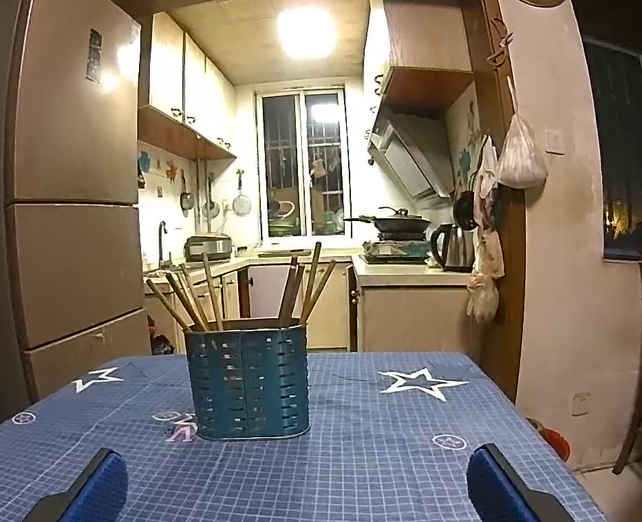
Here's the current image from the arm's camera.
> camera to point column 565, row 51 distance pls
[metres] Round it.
1.31 metres.
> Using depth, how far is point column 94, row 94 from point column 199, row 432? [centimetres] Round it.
104 centimetres.
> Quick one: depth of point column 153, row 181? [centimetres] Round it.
275 centimetres.
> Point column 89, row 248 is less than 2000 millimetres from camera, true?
Yes.
